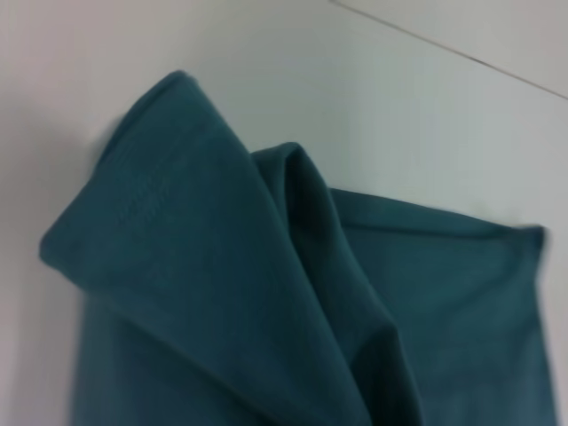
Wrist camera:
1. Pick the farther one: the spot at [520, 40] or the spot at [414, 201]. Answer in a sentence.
The spot at [520, 40] sits farther back.
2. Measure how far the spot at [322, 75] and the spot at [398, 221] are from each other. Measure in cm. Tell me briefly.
About 11.4 centimetres, straight-line.
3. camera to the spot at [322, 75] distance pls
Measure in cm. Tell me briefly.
Close to 37.3 centimetres.
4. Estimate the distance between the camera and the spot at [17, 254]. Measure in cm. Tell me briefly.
Around 24.4 centimetres.
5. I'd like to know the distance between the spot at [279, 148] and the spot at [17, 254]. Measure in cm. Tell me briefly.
15.9 centimetres or so.
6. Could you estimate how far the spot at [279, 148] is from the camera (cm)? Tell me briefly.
Somewhere near 33.3 centimetres.
